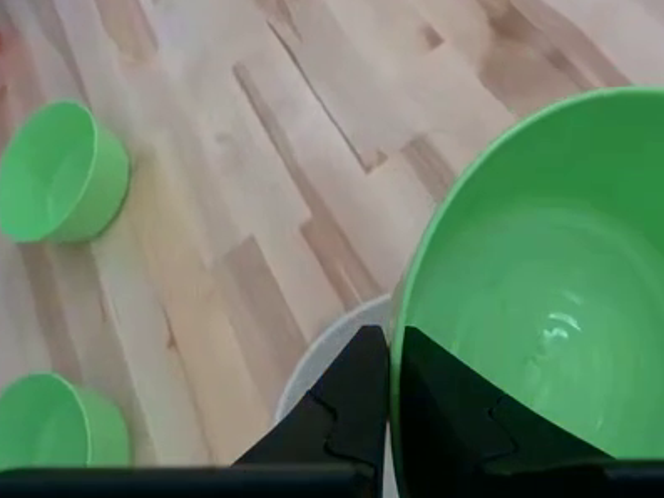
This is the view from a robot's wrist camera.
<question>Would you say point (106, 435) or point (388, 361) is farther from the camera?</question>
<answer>My answer is point (106, 435).</answer>
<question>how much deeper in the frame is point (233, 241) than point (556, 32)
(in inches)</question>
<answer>Depth difference is 2.7 inches.</answer>
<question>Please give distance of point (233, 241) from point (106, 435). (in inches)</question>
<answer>They're about 5.9 inches apart.</answer>
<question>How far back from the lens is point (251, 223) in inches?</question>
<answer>Estimated at 14.9 inches.</answer>
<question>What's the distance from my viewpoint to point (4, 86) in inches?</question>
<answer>Roughly 22.9 inches.</answer>
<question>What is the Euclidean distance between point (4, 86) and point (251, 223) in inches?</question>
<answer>I'd say 15.1 inches.</answer>
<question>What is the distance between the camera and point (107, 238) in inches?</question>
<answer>17.4 inches or so.</answer>
